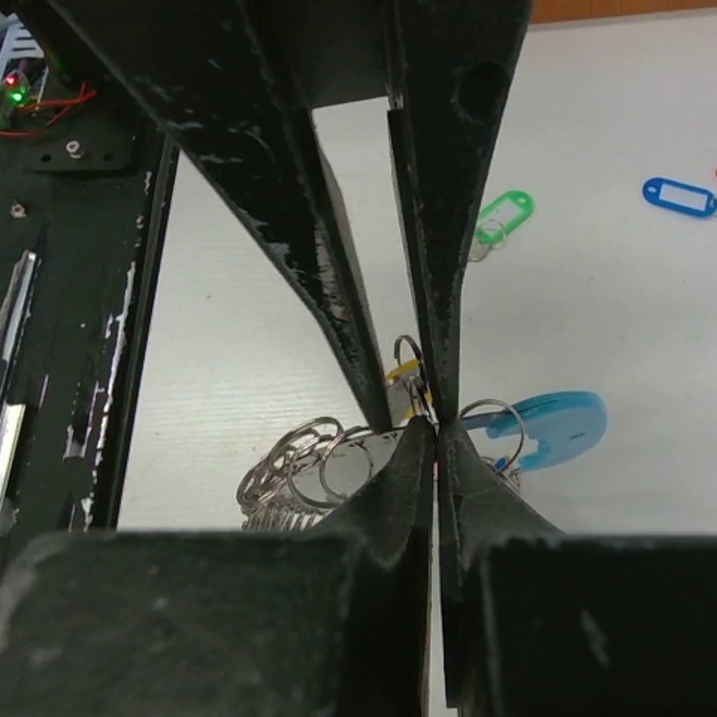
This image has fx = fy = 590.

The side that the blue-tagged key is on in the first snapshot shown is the right.
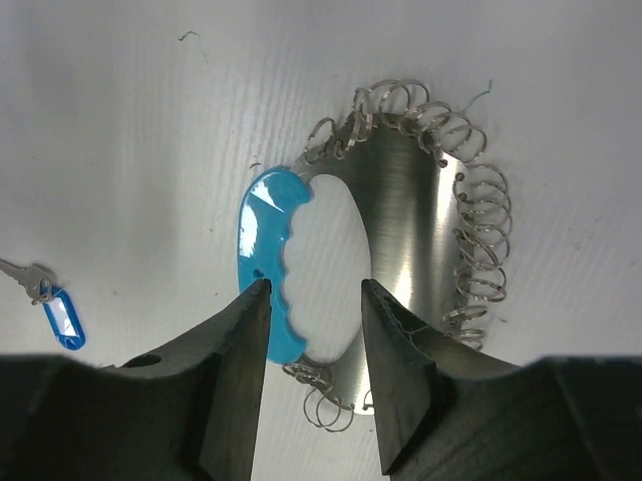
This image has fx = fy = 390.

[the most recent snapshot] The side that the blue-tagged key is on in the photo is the left.
